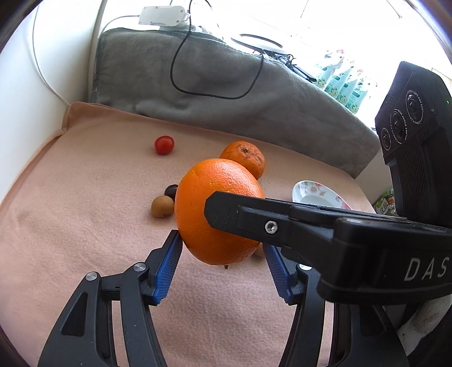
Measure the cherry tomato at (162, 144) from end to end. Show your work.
Actual size: about 3.2 cm
Endpoints: (154, 147), (174, 142)
Size in pixels = sqrt((174 - 154)^2 + (147 - 142)^2) = 21 px
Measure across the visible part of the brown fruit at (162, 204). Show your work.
Actual size: about 2.5 cm
Endpoints: (162, 195), (162, 217)
Size in pixels = 217 - 195 = 22 px
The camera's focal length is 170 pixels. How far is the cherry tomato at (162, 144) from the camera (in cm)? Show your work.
Depth = focal length * actual size / size in pixels = 170 * 3.2 / 21 = 25.9 cm
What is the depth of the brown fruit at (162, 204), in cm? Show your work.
Depth = focal length * actual size / size in pixels = 170 * 2.5 / 22 = 19.3 cm
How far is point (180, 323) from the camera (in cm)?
11.3
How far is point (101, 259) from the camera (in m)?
0.127
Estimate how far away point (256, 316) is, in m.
0.135
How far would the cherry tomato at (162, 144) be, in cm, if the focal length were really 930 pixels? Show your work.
Depth = focal length * actual size / size in pixels = 930 * 3.2 / 21 = 141.7 cm
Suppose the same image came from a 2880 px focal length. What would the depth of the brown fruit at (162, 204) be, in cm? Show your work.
Depth = focal length * actual size / size in pixels = 2880 * 2.5 / 22 = 327.3 cm
